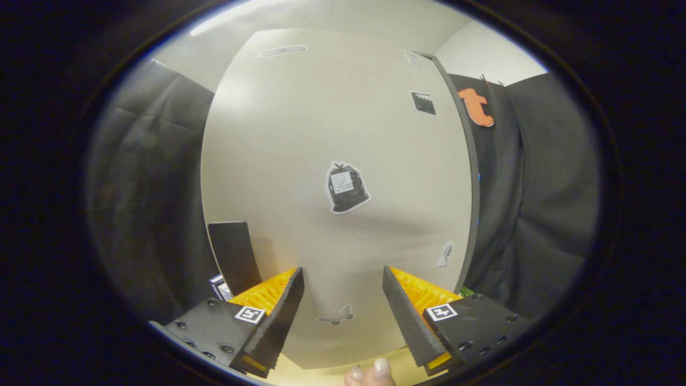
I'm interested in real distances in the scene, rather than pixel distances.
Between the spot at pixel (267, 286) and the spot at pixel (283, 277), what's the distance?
0.8 inches
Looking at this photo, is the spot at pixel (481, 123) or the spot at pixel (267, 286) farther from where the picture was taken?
The spot at pixel (481, 123)
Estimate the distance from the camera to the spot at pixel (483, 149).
21.1 inches
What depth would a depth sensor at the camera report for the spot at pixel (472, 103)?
19.4 inches
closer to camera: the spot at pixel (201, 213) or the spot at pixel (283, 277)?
The spot at pixel (283, 277)
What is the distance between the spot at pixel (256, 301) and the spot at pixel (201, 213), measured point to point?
26.9 inches
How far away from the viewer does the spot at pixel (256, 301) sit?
3.4 inches
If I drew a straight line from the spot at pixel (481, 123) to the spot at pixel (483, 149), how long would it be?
5.3 inches
